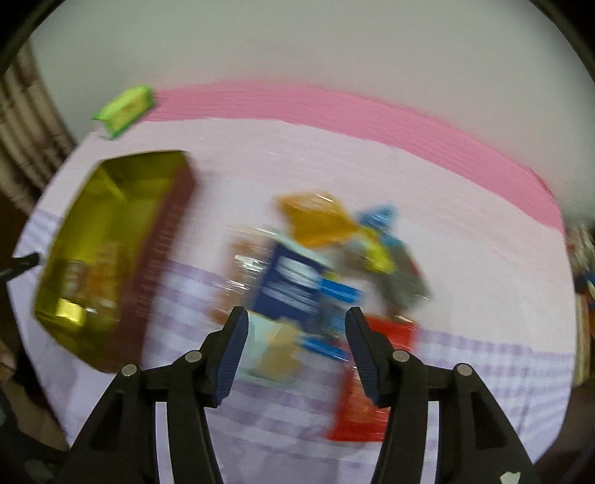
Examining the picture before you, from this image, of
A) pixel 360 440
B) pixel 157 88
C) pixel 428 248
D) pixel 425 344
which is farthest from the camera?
pixel 157 88

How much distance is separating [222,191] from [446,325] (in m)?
0.28

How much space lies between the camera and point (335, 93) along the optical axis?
1.081 ft

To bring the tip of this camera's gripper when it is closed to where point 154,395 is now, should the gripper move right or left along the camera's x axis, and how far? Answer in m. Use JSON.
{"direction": "left", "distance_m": 0.054}

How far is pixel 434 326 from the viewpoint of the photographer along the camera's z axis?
189 millimetres

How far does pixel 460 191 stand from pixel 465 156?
0.09 m

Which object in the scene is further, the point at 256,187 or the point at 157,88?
the point at 157,88

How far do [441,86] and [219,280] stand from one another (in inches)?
16.23

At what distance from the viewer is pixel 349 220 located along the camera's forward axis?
211 mm

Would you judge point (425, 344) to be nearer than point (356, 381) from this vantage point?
No

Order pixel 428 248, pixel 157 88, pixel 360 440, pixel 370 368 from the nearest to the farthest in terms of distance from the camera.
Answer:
1. pixel 370 368
2. pixel 360 440
3. pixel 428 248
4. pixel 157 88

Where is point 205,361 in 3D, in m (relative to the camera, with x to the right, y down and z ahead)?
(-0.035, 0.042, 0.077)

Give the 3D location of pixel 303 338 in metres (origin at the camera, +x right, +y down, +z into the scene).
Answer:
(0.005, 0.063, 0.160)

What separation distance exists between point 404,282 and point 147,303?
0.22m

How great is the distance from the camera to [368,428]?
12.8cm

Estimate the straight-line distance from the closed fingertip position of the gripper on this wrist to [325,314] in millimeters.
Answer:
45

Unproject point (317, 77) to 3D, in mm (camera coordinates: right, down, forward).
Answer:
(38, -301, 312)

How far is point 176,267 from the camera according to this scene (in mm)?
201

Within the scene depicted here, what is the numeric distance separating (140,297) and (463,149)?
0.47 metres

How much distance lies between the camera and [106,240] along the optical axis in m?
0.21

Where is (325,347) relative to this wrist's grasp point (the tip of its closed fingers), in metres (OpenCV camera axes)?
(0.021, 0.034, 0.030)

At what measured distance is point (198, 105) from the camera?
0.34 m

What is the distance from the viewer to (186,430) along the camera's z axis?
44 mm

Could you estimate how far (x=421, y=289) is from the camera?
0.599 ft

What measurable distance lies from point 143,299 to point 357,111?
1.241ft

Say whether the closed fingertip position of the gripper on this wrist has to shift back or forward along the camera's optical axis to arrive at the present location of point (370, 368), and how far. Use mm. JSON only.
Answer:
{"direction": "back", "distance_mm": 52}

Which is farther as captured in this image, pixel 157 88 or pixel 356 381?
pixel 157 88
